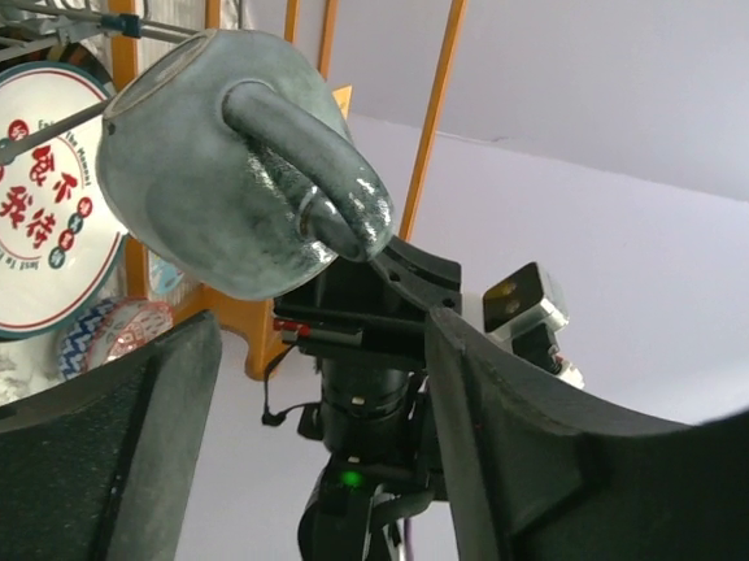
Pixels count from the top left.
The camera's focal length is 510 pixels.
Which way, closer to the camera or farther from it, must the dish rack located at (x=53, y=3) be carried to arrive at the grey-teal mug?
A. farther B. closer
B

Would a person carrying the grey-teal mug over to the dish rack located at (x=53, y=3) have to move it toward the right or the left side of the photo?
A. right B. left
B

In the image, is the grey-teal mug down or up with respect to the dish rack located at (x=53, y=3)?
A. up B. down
B

